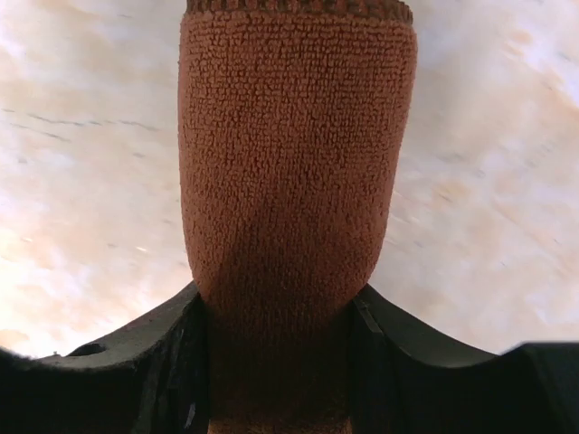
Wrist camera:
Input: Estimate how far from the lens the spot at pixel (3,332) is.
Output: 7.3 in
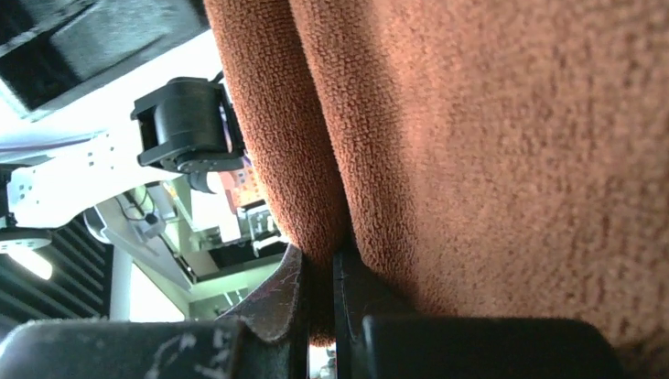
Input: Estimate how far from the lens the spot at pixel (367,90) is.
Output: 3.7 in
